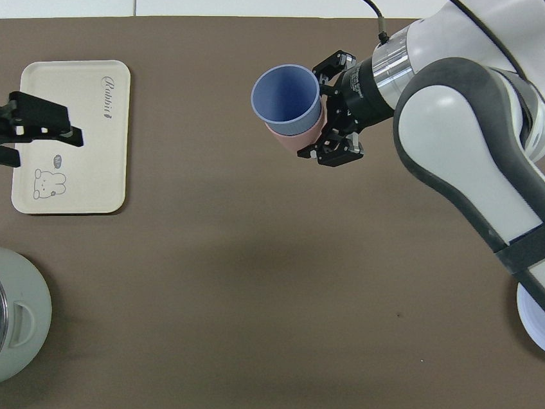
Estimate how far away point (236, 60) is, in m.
0.891
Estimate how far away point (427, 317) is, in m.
0.837
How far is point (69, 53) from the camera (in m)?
0.889
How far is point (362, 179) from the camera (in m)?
0.869
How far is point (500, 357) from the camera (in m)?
0.821
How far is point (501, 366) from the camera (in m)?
0.821
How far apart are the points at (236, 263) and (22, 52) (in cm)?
61.4
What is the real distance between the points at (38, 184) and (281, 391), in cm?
61.7
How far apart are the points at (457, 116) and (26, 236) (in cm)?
85.3
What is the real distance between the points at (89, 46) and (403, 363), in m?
0.877
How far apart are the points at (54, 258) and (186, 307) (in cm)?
27.1
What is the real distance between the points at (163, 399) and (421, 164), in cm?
70.9
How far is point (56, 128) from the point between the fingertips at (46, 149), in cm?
9.2
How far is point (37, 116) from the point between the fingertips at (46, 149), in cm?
10.7
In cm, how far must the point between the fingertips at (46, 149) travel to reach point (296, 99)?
31.4
